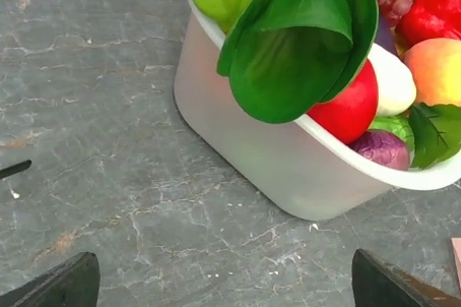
As seen in the photo, from the white slotted basket at (313, 176) the gripper is off to the left.
From the camera's view, the hand is located, with respect to the red tomato at (343, 115), on the left.
The white slotted basket at (313, 176) is the target; the vertical direction the red tomato at (343, 115) needs to travel in the image is down.
